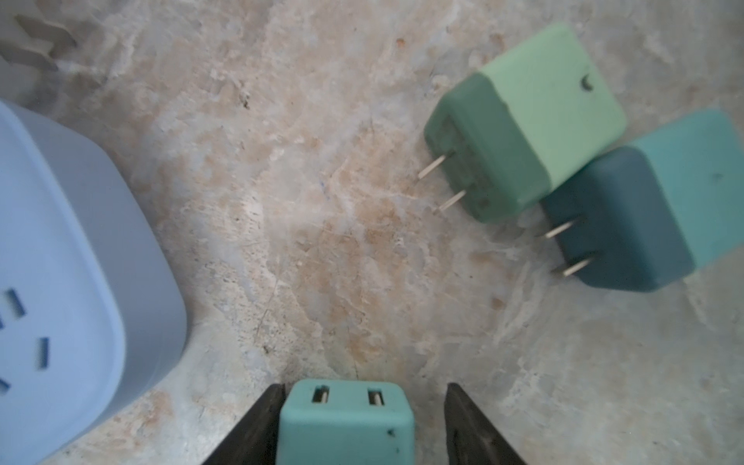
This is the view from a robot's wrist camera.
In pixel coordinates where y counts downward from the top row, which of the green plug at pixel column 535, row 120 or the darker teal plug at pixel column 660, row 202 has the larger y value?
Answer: The darker teal plug.
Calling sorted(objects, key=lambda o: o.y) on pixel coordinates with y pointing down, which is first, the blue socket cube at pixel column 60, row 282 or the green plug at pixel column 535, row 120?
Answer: The green plug.
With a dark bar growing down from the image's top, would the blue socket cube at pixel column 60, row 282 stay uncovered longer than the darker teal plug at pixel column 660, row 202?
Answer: Yes.
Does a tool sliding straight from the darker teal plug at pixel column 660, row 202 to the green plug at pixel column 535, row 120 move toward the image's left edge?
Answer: Yes.
